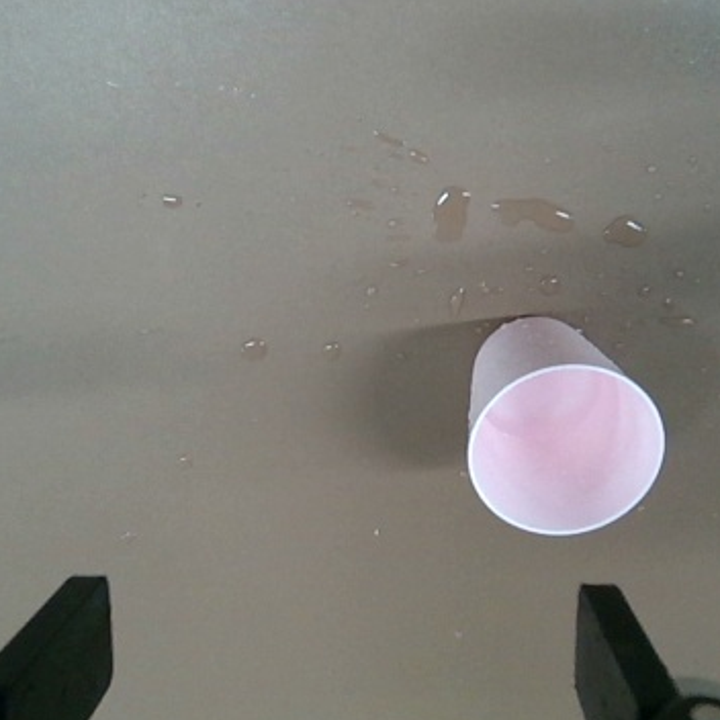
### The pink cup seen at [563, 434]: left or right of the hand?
right

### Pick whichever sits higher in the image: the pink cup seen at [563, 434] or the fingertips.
the pink cup seen at [563, 434]

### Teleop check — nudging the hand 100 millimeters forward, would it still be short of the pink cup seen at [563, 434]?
yes

